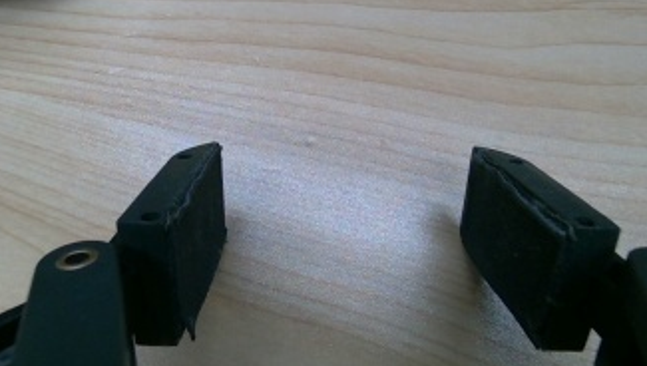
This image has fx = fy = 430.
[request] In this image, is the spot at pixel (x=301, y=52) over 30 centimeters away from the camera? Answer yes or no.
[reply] no
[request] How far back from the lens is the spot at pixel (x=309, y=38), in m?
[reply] approx. 0.135 meters
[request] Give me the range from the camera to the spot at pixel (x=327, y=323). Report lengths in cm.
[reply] approx. 9.8 centimeters
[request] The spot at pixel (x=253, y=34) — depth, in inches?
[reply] approx. 5.3 inches
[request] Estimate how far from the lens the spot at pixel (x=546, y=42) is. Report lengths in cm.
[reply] approx. 13.9 centimeters
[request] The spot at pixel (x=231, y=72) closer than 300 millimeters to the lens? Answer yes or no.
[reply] yes
